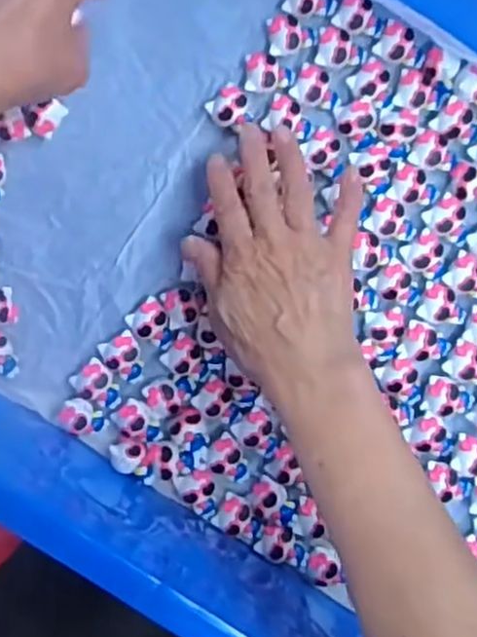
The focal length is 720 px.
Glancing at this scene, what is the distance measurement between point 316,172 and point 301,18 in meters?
0.103

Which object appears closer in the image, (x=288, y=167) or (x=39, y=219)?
(x=288, y=167)

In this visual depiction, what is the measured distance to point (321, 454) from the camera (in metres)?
0.364

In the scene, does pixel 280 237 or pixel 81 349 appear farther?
pixel 81 349

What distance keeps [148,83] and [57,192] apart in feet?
0.319

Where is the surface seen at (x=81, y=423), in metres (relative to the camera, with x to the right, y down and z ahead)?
(-0.104, 0.069, 0.474)

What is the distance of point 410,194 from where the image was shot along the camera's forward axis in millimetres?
484

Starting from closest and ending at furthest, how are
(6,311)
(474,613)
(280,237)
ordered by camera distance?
(474,613) < (280,237) < (6,311)

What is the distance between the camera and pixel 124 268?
0.484 metres

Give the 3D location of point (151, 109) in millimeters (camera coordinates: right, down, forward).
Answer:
(-60, -142, 485)

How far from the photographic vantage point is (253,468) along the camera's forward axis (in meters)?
0.496

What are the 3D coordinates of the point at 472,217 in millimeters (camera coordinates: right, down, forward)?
(158, -69, 504)

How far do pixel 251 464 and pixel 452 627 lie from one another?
0.202m

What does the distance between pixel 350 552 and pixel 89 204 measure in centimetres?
27.7

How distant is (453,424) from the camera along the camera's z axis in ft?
1.680

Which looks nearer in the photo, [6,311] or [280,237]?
[280,237]

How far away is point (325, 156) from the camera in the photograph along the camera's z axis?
1.568 ft

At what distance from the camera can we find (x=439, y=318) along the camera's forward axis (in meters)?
0.490

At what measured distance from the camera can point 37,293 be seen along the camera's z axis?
487 mm

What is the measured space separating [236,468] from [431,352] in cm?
15.1

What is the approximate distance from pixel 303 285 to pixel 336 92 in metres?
0.163

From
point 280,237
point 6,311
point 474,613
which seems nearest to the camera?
point 474,613

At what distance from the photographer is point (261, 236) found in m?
0.429
